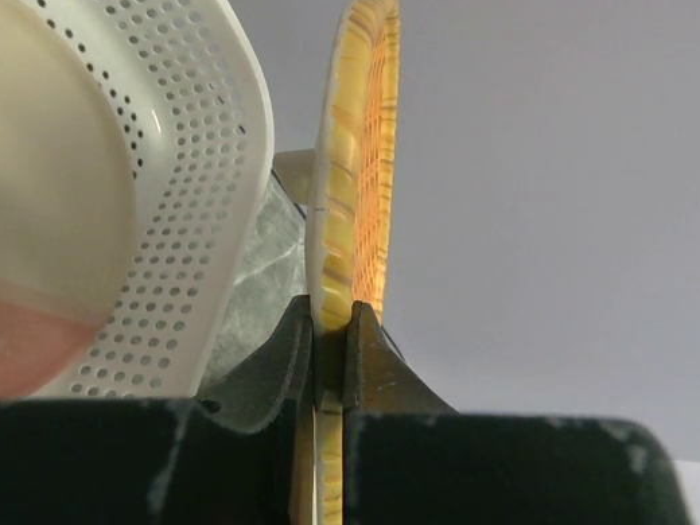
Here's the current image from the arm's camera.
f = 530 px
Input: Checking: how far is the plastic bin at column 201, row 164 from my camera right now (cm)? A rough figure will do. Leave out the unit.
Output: 38
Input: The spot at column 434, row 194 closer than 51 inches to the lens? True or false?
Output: True.
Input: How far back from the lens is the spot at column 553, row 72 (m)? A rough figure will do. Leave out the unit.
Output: 0.39
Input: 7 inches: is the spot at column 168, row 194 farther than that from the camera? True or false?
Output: True.
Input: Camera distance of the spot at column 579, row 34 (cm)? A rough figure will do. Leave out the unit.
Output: 36
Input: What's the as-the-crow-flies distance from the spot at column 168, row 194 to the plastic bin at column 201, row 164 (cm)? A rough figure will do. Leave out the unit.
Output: 3
